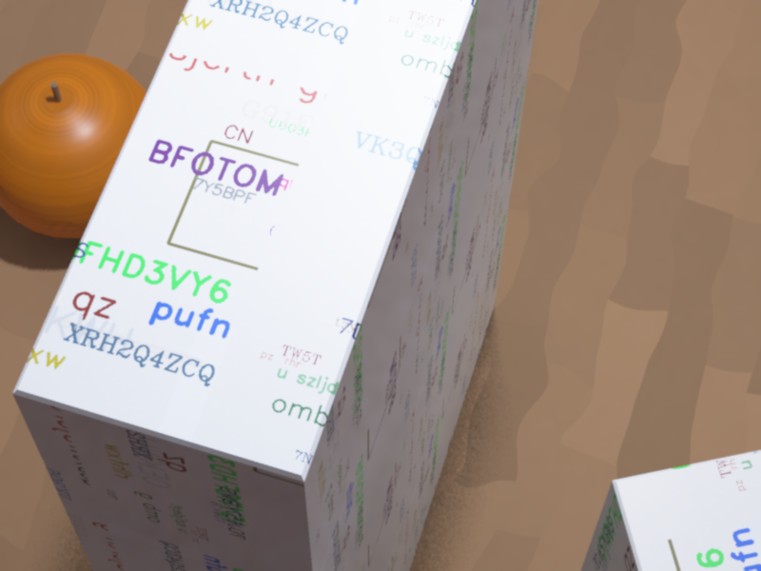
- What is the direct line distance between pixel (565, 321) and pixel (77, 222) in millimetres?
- about 190mm
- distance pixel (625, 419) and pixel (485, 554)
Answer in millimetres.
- about 76mm
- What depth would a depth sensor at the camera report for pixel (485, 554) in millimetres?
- about 638mm
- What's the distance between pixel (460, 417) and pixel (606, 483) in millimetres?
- about 59mm
